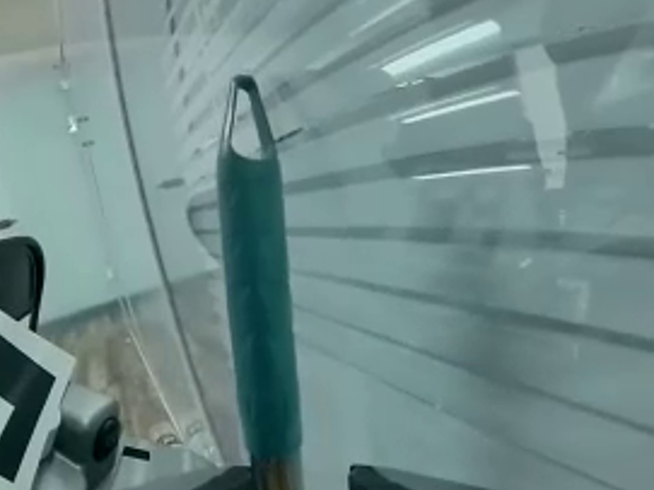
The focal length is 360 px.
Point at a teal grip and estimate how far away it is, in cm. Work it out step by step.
Location: (252, 216)
Endpoints: (225, 270), (286, 266)
Span in pixels = √((286 - 225)² + (270 - 266)²) = 61 px
Actual span ≈ 1.6 cm
Depth = focal length × actual span / span in pixels = 360 × 1.6 / 61 = 9.4 cm
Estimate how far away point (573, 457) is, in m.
0.09
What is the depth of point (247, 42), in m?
0.18
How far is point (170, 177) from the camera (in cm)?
35.2
